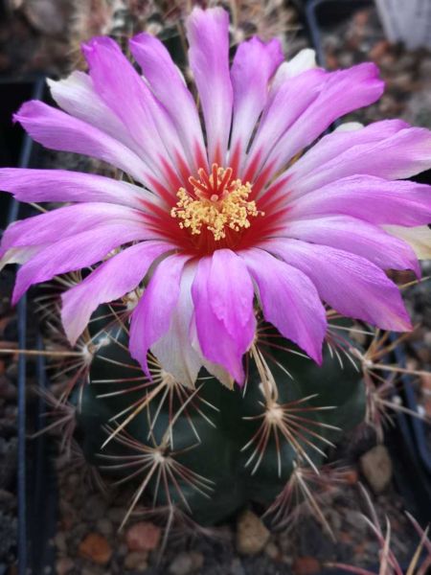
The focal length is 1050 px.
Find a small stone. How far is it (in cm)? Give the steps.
Pixel: (376, 468)
Edge pixels: (375, 446), (379, 493)
Span in the image = √((379 - 375)² + (493 - 446)²) = 47 px
Real span ≈ 1.0 cm
Depth = focal length × real span / span in the image = 1050 × 1.0 / 47 = 22.3 cm
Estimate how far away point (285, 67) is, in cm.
19.7
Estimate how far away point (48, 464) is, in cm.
22.7
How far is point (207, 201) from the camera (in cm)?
18.5
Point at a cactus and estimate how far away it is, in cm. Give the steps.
Pixel: (214, 424)
Edge pixels: (79, 426), (363, 415)
Span in the image = √((363 - 79)² + (426 - 415)²) = 284 px
Real span ≈ 5.2 cm
Depth = focal length × real span / span in the image = 1050 × 5.2 / 284 = 19.2 cm
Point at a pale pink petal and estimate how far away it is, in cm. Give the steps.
Pixel: (213, 74)
Edge pixels: (207, 11), (220, 164)
Span in the image = √((220 - 207)² + (164 - 11)²) = 154 px
Real span ≈ 2.7 cm
Depth = focal length × real span / span in the image = 1050 × 2.7 / 154 = 18.4 cm
